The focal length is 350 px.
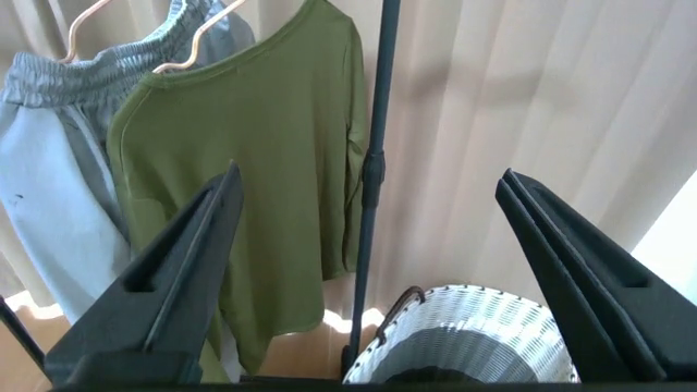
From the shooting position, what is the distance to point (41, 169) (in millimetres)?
346

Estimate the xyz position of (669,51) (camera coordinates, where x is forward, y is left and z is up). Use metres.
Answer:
(0.705, -0.654, 0.294)

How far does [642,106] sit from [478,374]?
74.6cm

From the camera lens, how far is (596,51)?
70.1cm

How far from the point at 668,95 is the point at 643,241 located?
392mm

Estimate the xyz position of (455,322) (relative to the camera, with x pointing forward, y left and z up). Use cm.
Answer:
(84.8, -26.6, -30.3)

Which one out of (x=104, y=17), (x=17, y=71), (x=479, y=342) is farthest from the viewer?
(x=479, y=342)

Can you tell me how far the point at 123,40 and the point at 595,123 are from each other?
988 mm

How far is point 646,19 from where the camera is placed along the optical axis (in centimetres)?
66.6

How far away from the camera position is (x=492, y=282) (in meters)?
1.155

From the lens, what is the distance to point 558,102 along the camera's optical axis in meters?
0.769

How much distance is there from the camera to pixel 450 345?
0.889 meters

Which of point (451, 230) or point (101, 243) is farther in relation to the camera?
point (451, 230)

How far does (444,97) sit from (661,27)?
0.426 metres

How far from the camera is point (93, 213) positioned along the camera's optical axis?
0.387m

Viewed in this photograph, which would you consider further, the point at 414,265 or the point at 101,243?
the point at 414,265

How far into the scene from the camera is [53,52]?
600mm

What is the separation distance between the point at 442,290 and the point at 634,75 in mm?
611

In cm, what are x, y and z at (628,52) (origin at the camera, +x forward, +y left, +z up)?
(70.5, -57.4, 29.2)

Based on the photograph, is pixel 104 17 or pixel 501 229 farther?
pixel 501 229

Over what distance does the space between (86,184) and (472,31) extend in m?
0.658

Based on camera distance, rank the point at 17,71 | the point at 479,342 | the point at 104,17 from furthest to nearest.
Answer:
the point at 479,342 → the point at 104,17 → the point at 17,71

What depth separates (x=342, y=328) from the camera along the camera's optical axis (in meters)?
1.113
